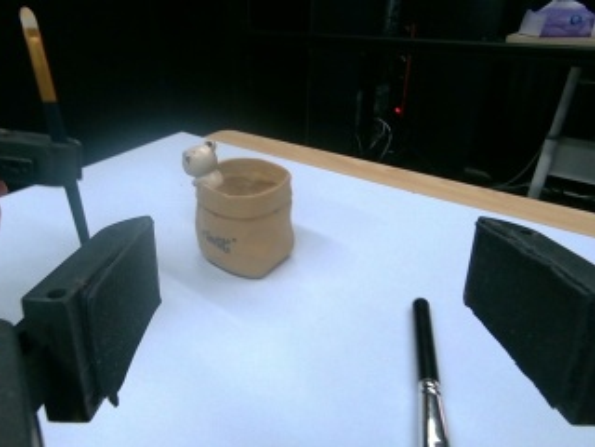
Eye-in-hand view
What distance is point (23, 265) from the camera at (inches)? Answer in JSON.
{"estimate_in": 13.8}
Compare the depth of point (240, 427) and point (244, 53). Which is farther? Answer in JSON.
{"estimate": "point (244, 53)"}
From this vantage point, how far off is point (348, 304) (inches)? Answer in JSON.
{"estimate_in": 11.9}
Say the depth of the brush handle @ (424, 349). Answer in inches. Answer in JSON.
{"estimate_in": 9.9}
